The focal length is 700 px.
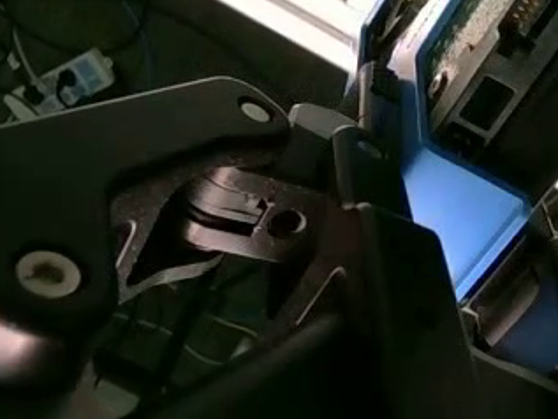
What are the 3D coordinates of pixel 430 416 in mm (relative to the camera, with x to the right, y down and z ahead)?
(15, 21, 70)

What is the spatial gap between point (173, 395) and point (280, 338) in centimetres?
1.7

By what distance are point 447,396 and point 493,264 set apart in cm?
6.2

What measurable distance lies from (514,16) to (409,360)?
0.07 metres

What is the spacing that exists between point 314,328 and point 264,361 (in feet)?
0.03

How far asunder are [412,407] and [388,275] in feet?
0.07

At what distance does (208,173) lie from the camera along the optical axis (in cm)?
10.6

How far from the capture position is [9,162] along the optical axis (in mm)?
83

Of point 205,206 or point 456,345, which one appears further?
point 205,206

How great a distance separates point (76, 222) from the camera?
80 mm

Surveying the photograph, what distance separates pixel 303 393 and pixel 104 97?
137.0 cm

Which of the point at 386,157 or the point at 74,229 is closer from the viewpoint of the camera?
the point at 74,229

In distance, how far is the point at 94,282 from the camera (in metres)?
0.07

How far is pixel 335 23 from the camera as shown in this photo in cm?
40.7

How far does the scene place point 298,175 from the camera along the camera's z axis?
0.373 ft

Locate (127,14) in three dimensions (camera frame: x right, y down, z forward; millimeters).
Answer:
(-273, -357, 1308)

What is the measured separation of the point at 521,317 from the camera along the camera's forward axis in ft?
0.39

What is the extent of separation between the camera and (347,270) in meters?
0.09

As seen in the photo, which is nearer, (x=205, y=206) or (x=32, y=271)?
(x=32, y=271)

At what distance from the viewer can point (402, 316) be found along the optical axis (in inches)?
3.19

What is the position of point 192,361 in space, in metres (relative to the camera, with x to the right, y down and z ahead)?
(-0.199, 0.361, 1.703)
